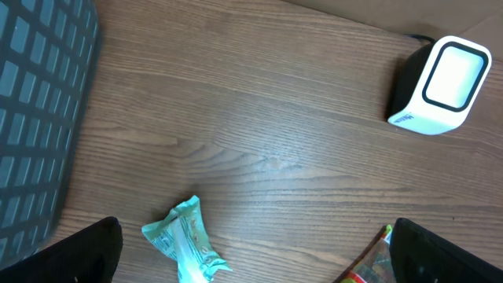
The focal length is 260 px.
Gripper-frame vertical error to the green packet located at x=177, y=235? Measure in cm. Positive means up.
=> -16.8
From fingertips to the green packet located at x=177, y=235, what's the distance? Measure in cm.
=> 25.0
